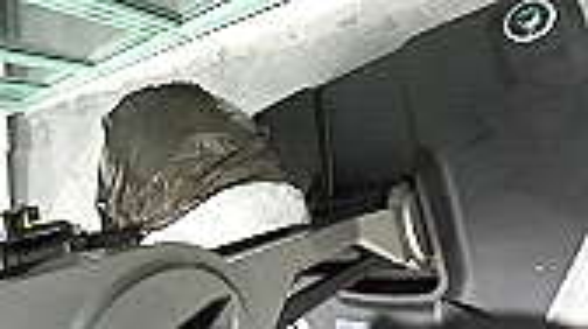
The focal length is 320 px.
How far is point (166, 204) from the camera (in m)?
0.416
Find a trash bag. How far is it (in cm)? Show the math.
Location: (187, 148)
Opposite edges: (100, 177), (247, 122)
Span in pixels = √((247 − 100)² + (177 − 122)²) = 157 px
True span ≈ 22.7 cm
Distance = focal length × true span / span in pixels = 320 × 22.7 / 157 = 46.3 cm
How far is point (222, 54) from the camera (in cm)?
119.7
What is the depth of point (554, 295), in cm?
37.8
